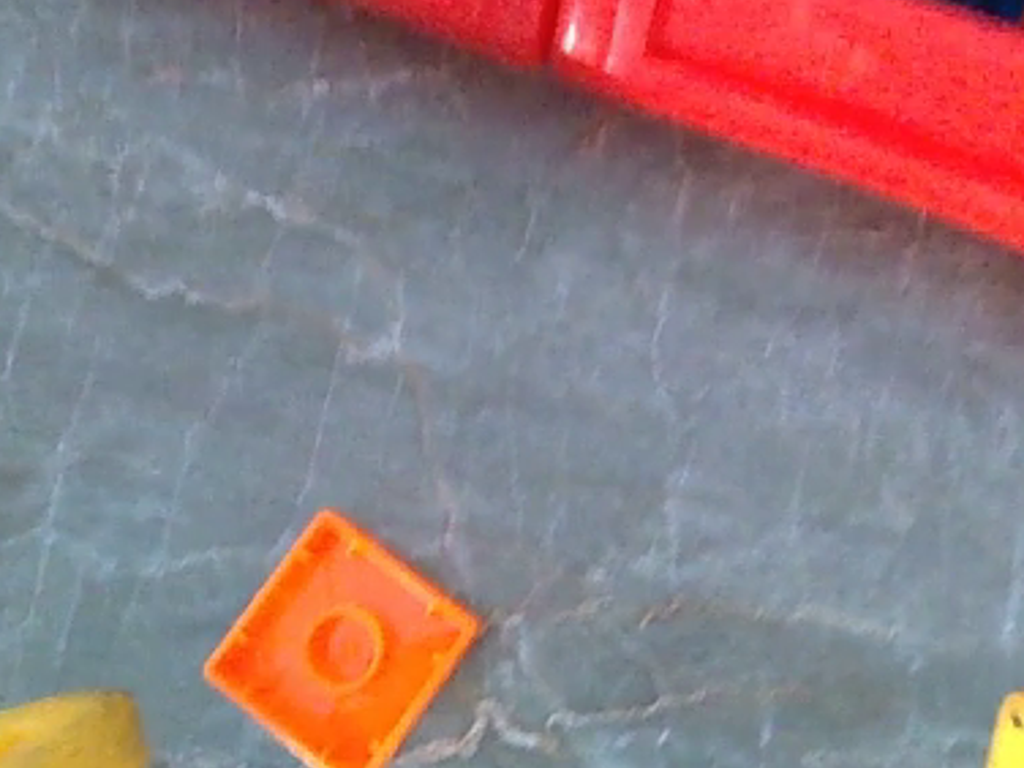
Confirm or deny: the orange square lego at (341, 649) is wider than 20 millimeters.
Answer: Yes.
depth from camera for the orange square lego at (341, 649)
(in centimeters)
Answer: 17.2
